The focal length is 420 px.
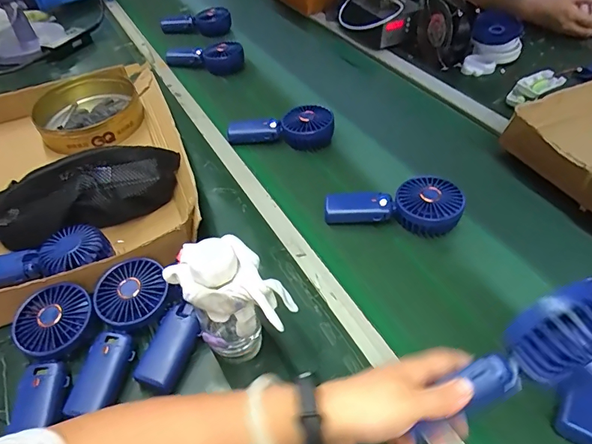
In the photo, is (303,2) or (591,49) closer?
(591,49)

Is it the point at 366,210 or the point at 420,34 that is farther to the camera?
the point at 420,34

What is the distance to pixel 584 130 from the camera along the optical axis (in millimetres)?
701

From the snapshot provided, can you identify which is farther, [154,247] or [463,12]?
[463,12]

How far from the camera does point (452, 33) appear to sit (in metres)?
0.849

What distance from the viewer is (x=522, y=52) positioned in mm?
910

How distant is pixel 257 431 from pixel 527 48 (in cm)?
96.6

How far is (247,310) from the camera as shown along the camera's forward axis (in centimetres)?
39.2

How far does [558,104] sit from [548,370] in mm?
564

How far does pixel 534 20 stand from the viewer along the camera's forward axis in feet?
3.213

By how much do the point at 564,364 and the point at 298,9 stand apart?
106.9cm

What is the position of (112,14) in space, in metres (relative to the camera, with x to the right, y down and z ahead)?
(-0.476, -0.534, 1.082)

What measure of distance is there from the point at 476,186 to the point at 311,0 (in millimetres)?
613

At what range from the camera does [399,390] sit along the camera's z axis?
0.307 meters

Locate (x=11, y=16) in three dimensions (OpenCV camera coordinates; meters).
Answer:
(-0.633, -0.455, 0.915)

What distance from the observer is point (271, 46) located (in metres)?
1.100

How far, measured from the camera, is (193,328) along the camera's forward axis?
0.452m

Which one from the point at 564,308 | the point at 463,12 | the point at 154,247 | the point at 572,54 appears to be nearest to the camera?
the point at 564,308

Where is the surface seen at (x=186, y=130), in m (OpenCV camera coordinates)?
(-0.196, -0.163, 0.745)

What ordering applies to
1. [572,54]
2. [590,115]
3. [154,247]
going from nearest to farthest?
[154,247]
[590,115]
[572,54]

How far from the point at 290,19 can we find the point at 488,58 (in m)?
0.520

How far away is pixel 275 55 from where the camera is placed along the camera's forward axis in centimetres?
110.7

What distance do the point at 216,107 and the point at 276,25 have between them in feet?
0.963
